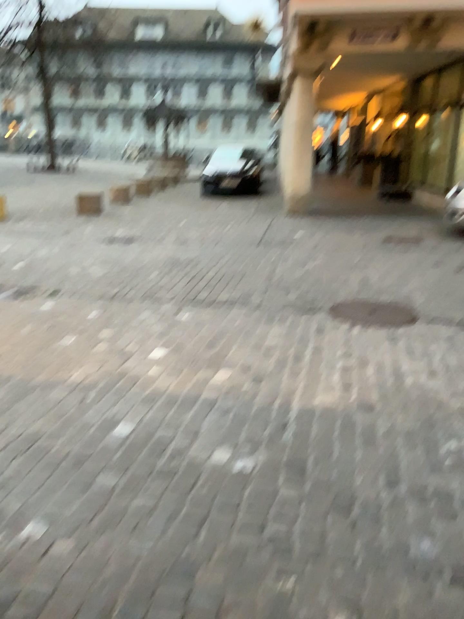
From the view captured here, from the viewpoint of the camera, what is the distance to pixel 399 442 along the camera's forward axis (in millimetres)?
2393

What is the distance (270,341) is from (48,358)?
1.50 metres

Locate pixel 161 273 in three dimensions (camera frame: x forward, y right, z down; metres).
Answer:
(4.85, -0.65, -0.28)

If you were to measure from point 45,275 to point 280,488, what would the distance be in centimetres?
346

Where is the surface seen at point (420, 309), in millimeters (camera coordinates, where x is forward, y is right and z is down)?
(4238, 1567, 56)

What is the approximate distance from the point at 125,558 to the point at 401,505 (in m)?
1.06

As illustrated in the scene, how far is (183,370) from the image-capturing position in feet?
10.4

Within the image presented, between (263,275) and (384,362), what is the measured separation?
5.89 feet

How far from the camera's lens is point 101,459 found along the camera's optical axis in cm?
224

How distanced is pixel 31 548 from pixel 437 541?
139 centimetres

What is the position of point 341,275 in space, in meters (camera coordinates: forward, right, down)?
(4.89, 1.05, -0.26)

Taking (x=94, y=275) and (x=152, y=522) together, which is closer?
(x=152, y=522)

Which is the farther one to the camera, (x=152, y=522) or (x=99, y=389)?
(x=99, y=389)

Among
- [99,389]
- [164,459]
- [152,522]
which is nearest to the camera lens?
[152,522]

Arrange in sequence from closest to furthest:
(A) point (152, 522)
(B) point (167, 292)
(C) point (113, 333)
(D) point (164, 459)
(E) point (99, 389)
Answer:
(A) point (152, 522)
(D) point (164, 459)
(E) point (99, 389)
(C) point (113, 333)
(B) point (167, 292)

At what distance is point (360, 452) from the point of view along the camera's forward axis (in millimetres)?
2322

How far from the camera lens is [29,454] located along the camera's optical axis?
89.4 inches

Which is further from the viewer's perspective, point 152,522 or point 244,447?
point 244,447

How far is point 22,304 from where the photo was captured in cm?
425

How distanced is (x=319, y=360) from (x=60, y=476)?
1.80m

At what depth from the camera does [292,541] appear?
1777 mm

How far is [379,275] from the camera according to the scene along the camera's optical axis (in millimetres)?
4906

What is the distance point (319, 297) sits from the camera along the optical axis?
4.45 m
